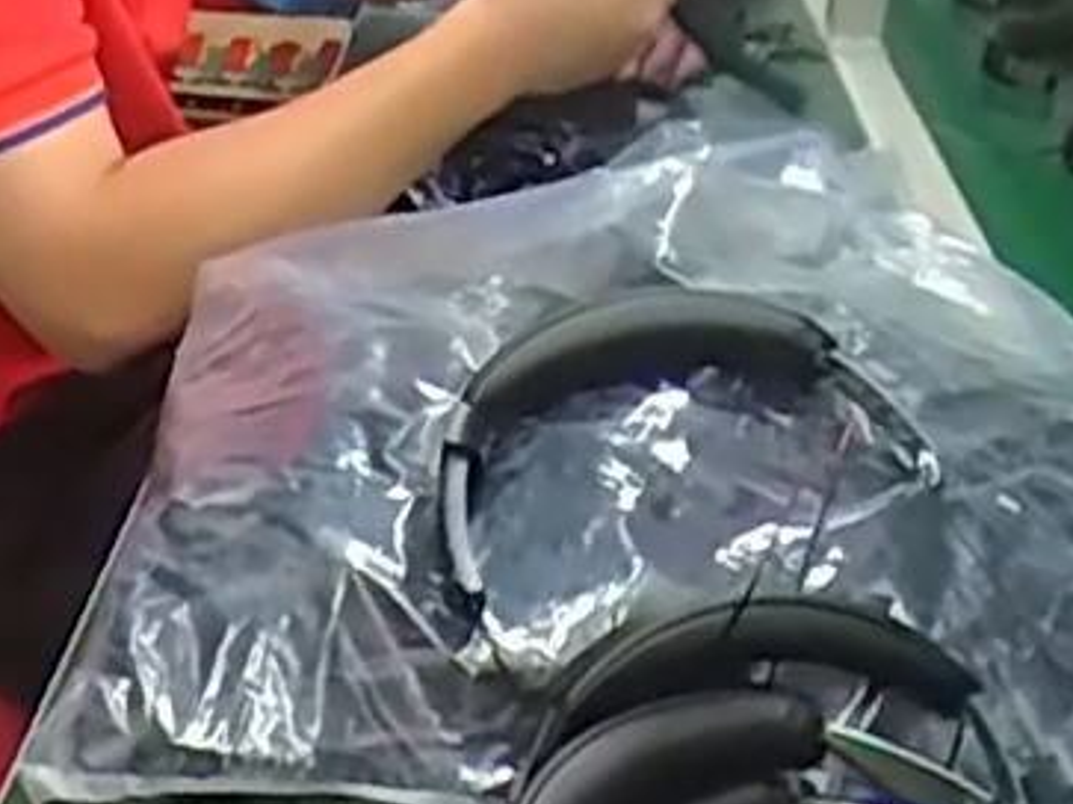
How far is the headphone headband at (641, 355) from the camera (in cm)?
55.6
